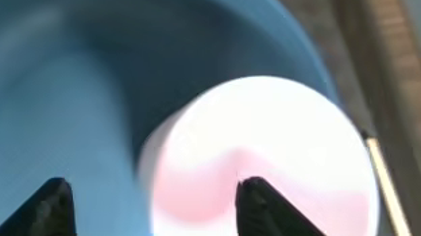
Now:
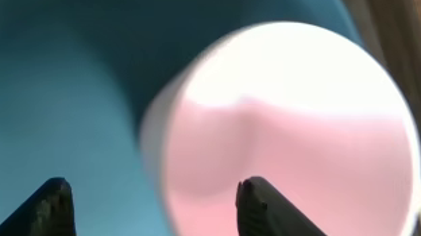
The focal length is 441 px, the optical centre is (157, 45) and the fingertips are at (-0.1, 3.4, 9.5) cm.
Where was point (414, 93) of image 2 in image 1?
[387, 120]
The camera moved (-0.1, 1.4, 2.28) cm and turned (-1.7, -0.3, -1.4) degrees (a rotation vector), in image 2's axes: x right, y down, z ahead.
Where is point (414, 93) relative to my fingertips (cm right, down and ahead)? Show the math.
In image 1: (387, 120)
Lens distortion: small
With the camera's turn undone = (387, 120) rotated by (1.7, 0.3, 1.4) degrees = (387, 112)
Parallax in x = 387 - 414 = -27 px
Pixels from centre = 387 - 157 = 230 px
Depth = (focal length * move right - pixels from centre * move ahead) / parallax = (441 * (-0.1) - 230 * 2.28) / (-27) = (-44.1 - 524.4) / (-27) = -568.5 / (-27) = 21.1 cm
Right of the camera ≈ 12.5 cm
Down from the camera ≈ 2.3 cm
Offset = (right, down, depth) - fingertips = (12.5, 2.3, 21.1) - (-0.1, 3.4, 9.5) = (12.6, -1.1, 11.6) cm
Between the fingers? no
